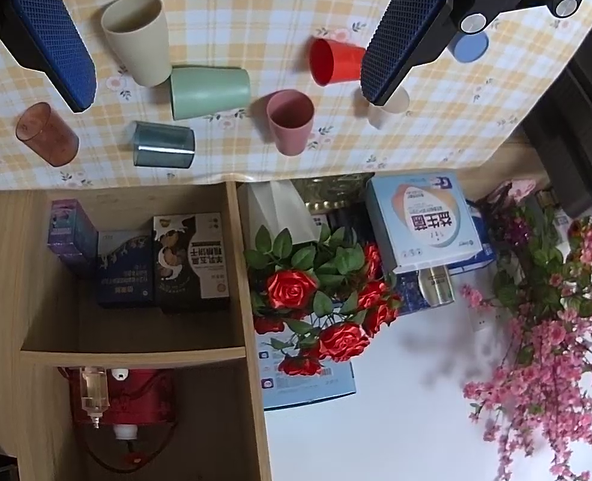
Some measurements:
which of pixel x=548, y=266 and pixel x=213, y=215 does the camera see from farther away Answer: pixel x=548, y=266
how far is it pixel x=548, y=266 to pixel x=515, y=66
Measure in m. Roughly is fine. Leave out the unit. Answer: 0.79
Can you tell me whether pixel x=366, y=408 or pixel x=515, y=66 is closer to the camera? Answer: pixel x=515, y=66
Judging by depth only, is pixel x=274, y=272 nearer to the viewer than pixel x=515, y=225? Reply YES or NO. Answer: YES
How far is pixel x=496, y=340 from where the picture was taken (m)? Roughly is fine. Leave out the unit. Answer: 1.13
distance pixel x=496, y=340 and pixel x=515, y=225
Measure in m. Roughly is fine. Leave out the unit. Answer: 0.39
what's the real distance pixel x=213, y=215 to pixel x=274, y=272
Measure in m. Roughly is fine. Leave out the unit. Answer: 0.33
